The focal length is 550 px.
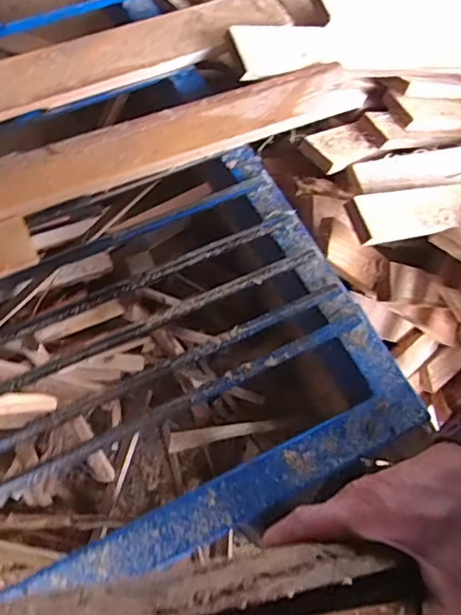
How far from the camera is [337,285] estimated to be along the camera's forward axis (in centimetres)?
57.5

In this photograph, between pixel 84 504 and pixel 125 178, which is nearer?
pixel 125 178

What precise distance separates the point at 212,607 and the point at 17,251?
0.366 metres

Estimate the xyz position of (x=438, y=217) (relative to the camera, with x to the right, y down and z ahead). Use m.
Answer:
(0.240, -0.114, 0.689)

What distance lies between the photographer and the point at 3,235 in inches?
20.07

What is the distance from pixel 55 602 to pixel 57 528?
1.028 m

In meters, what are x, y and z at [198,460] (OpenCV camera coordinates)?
(-0.086, 0.333, 1.289)

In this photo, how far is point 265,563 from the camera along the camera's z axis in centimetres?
32.2

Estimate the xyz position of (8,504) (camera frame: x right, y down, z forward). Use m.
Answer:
(-0.483, 0.412, 1.167)

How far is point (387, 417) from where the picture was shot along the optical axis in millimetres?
540

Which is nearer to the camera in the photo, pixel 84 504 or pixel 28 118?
pixel 28 118

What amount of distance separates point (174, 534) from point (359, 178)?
477 millimetres

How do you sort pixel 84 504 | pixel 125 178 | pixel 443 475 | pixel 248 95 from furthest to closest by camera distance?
pixel 84 504, pixel 248 95, pixel 125 178, pixel 443 475

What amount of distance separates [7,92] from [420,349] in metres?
0.829

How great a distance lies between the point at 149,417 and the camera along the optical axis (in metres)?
1.336

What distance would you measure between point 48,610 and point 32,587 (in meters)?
0.230

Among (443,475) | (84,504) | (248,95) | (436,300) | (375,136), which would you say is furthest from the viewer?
(84,504)

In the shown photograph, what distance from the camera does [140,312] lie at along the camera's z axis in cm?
97.8

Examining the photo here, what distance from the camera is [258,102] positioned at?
0.622 m

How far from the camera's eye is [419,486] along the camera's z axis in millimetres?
365

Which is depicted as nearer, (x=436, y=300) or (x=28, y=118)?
(x=28, y=118)

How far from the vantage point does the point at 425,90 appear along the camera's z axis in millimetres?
791

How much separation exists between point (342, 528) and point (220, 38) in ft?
1.805
